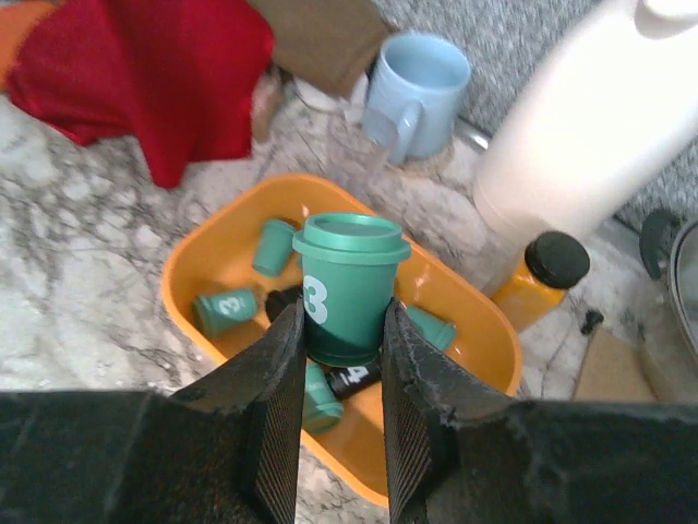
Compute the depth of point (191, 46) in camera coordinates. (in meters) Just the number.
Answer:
0.379
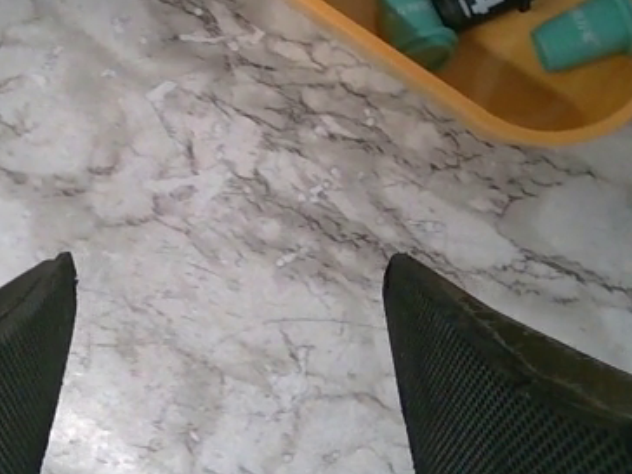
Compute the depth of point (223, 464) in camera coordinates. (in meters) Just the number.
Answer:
0.354
